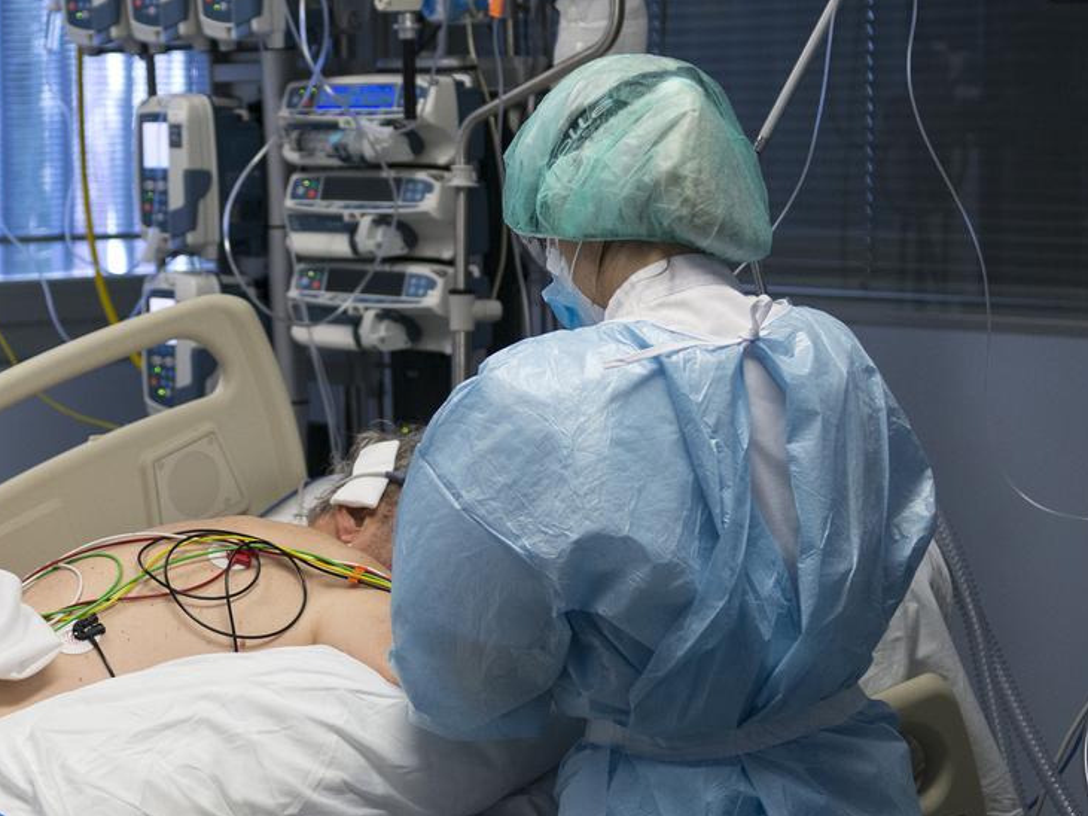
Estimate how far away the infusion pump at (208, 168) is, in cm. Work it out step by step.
Edge pixels: (198, 93), (198, 257)
Real span ≈ 32.7 cm
Apparent span = 257 − 93 = 164 px
Focal length ≈ 1810 px
Distance = focal length × real span / apparent span = 1810 × 32.7 / 164 = 360.9 cm
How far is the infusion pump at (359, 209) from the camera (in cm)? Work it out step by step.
Edge pixels: (283, 214), (455, 214)
Real span ≈ 30.7 cm
Apparent span = 455 − 283 = 172 px
Distance = focal length × real span / apparent span = 1810 × 30.7 / 172 = 323.1 cm
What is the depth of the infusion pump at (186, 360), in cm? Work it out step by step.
Edge pixels: (180, 270), (178, 406)
Real span ≈ 27.1 cm
Apparent span = √((180 − 178)² + (406 − 270)²) = 136 px
Distance = focal length × real span / apparent span = 1810 × 27.1 / 136 = 360.7 cm
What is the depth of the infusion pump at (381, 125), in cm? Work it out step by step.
Edge pixels: (280, 107), (475, 107)
Real span ≈ 34.4 cm
Apparent span = 475 − 280 = 195 px
Distance = focal length × real span / apparent span = 1810 × 34.4 / 195 = 319.3 cm
